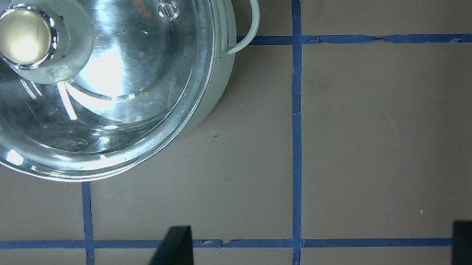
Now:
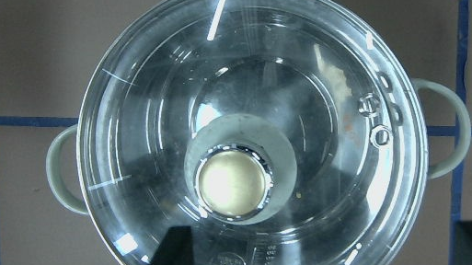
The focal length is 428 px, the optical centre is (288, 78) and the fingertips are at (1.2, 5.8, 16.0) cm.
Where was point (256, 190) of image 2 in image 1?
[43, 45]
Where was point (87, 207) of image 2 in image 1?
out of view
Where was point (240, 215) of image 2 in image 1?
[27, 64]
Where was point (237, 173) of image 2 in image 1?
[29, 30]
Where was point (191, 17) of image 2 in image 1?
out of view
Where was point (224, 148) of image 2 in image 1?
[24, 8]
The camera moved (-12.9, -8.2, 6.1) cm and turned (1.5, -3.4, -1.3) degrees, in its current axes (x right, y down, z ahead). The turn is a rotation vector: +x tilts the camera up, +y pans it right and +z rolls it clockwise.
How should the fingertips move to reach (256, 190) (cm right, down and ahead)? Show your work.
Same point in image 1: (43, 45)
Lens distortion: small
With the camera's turn undone = (43, 45) rotated by (-1.5, 3.4, 1.3) degrees = (77, 52)
Shift in x = 77 − 256 = -179 px
Pixels from centre = 77 − 288 = -211 px
Depth = (focal length × move right − pixels from centre × move ahead) ÷ shift = (428 × (-12.9) − (-211) × 6.1) ÷ (-179) = (-5521.2 − (-1287.1)) ÷ (-179) = -4234.1 ÷ (-179) = 23.7 cm
Right of the camera = (x − centre x) × depth ÷ focal length = (256 − 288) × 23.7 ÷ 428 = -1.8 cm
Down from the camera = (y − centre y) × depth ÷ focal length = (190 − 78) × 23.7 ÷ 428 = 6.2 cm
From the fingertips = (right, down, depth) − fingertips = (-1.8, 6.2, 23.7) − (1.2, 5.8, 16.0) = (-3.0, 0.4, 7.7) cm
Between the fingers? no
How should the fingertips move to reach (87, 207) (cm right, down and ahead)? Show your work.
Same point in image 1: out of view, so can't triangulate
Depth ≈ 29.9 cm
Right of the camera = (x − centre x) × depth ÷ focal length = (87 − 288) × 29.9 ÷ 428 = -14.0 cm
Down from the camera = (y − centre y) × depth ÷ focal length = (207 − 78) × 29.9 ÷ 428 = 9.0 cm
From the fingertips = (right, down, depth) − fingertips = (-14.0, 9.0, 29.9) − (1.2, 5.8, 16.0) = (-15.2, 3.2, 13.9) cm
Between the fingers? no
